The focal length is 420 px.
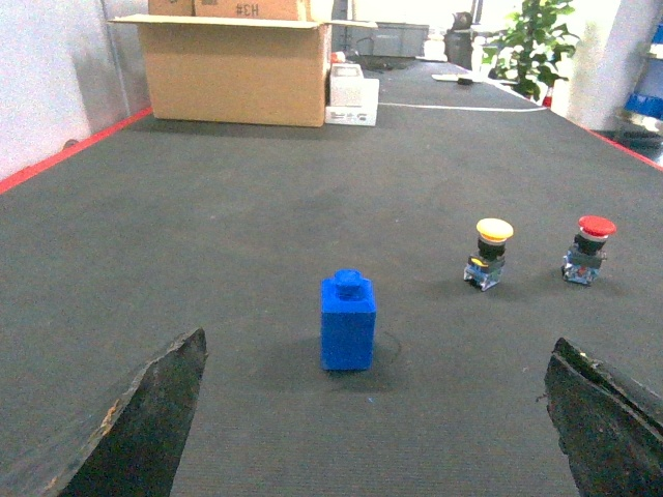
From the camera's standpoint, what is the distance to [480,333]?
0.430 metres

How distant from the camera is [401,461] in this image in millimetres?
310

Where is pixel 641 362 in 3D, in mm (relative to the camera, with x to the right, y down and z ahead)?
(294, 101, 404)

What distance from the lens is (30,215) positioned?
635 mm

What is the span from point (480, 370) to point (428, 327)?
69 mm

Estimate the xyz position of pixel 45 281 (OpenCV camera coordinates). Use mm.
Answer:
(-345, 26, 489)

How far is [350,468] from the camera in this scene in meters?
0.304

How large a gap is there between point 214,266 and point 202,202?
21.1cm

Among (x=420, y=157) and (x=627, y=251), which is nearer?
(x=627, y=251)

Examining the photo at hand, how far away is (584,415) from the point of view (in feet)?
0.281

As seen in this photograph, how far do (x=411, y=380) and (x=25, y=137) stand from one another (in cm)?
88.0

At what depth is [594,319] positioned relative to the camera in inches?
17.99

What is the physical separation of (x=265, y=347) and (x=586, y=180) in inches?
30.37

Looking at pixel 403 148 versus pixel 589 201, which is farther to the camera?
pixel 403 148

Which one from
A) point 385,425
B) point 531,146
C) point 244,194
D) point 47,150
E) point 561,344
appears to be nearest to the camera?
point 561,344

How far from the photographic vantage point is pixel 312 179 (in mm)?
800

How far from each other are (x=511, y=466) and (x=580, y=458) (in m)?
0.261

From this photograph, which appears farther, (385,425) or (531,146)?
(531,146)

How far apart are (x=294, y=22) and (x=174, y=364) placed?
1046mm

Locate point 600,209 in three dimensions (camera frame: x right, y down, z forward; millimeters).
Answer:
(454, -87, 724)

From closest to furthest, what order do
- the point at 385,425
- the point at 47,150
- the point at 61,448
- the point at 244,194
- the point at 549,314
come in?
the point at 61,448
the point at 385,425
the point at 549,314
the point at 244,194
the point at 47,150

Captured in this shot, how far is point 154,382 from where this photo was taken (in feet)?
0.263

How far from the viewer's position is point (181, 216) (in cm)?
64.6
